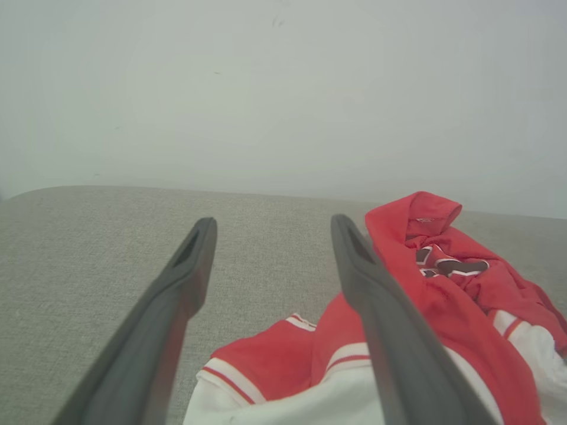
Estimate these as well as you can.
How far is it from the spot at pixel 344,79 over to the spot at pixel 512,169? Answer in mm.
441
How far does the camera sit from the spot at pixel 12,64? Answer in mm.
526
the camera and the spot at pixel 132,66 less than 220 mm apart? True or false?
false
